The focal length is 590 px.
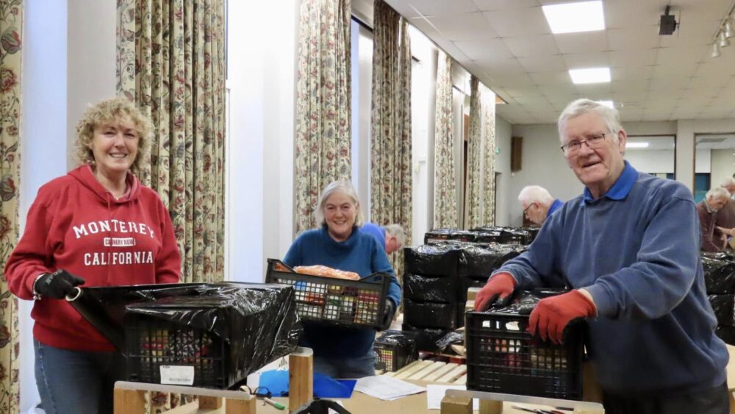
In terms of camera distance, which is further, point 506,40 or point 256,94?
point 506,40

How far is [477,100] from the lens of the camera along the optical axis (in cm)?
985

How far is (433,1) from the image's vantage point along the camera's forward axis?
5.73 meters

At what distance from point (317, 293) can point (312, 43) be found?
2.95 m

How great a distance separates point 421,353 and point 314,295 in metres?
1.64

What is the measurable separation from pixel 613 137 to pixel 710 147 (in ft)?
60.4

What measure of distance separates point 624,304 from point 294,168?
3.53 metres

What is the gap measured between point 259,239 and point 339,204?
2020mm

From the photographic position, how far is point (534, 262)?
1757 mm

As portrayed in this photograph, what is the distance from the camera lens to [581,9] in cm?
587

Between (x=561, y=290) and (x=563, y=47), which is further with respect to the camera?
(x=563, y=47)

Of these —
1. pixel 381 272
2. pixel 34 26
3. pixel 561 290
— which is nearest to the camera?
pixel 561 290

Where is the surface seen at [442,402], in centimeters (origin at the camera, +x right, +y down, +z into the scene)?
(17, 45, 136)

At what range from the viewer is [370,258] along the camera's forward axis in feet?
8.56

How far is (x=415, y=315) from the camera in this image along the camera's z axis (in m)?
4.23

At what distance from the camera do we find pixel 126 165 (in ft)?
6.31

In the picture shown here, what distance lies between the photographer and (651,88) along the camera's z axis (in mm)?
9789

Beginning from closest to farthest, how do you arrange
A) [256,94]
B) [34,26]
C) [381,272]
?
1. [381,272]
2. [34,26]
3. [256,94]

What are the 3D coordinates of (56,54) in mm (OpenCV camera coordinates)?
(-1412, -692, 2695)

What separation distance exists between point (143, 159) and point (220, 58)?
1.51 meters

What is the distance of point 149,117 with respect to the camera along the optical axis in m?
2.87

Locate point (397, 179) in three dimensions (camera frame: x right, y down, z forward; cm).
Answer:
(32, -30, 641)

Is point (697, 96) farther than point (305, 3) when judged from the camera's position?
Yes
